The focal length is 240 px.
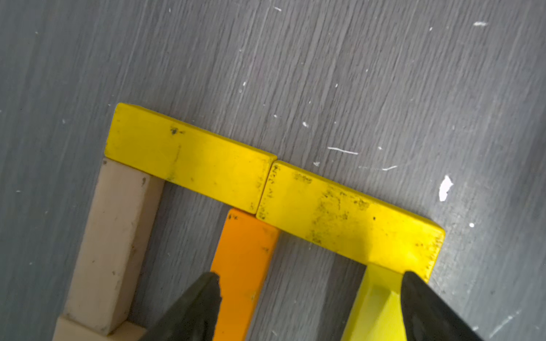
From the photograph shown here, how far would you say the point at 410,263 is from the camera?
4.46 inches

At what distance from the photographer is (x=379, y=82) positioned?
0.121 metres

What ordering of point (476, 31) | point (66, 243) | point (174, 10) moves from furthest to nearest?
1. point (66, 243)
2. point (174, 10)
3. point (476, 31)

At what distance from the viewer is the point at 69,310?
15.5cm

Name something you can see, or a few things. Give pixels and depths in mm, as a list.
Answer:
- tan plank (114, 241): 146 mm
- orange plank (243, 260): 132 mm
- bright yellow plank (371, 317): 116 mm

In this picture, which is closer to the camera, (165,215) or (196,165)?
(196,165)

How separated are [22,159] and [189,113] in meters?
0.115

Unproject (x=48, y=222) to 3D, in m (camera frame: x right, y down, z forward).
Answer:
(-0.139, 0.029, 0.175)

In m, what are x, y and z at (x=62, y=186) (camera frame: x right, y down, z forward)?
(-0.129, 0.008, 0.171)

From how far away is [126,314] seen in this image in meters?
0.164

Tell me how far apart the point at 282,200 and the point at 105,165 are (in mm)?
97

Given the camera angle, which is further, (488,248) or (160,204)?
(160,204)

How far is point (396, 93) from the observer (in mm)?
120

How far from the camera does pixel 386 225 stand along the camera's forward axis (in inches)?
4.50

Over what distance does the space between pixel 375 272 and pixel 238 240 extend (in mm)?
69

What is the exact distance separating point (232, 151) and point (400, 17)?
11.0 cm

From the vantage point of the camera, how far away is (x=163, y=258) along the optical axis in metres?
0.159

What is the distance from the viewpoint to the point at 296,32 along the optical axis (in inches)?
5.08
